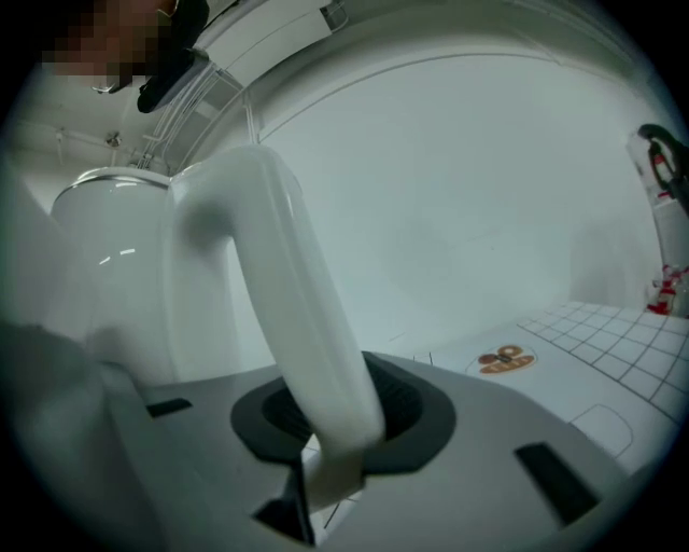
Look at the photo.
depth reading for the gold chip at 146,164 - can't see any gold chip
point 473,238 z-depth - 0.430 metres
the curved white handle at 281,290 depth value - 0.060 metres
